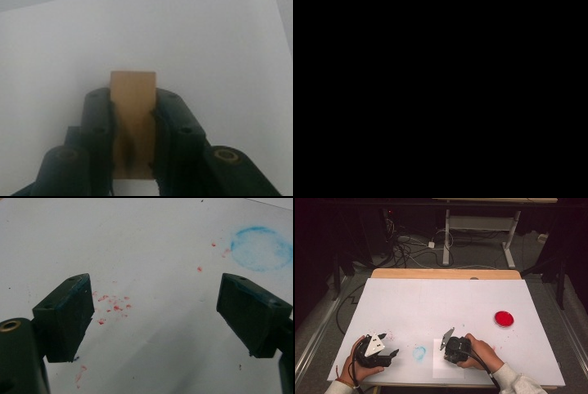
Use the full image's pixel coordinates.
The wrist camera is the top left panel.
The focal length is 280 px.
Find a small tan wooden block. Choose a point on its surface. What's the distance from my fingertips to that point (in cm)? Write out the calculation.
Where the fingertips would meet: at (129, 120), depth ≈ 11.2 cm
Small tan wooden block: at (133, 94), depth ≈ 9.0 cm
Ahead = object depth - fingertip depth = 9.0 - 11.2 = -2.2 cm
Right of the fingertips ≈ -0.1 cm
Down from the fingertips ≈ -1.0 cm
Distance = sqrt(ahead^2 + right^2 + down^2) = sqrt((-2.2)^2 + (-0.1)^2 + (-1.0)^2) = 2.4 cm
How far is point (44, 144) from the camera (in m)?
0.113
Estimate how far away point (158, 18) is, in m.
0.118
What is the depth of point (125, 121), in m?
0.091
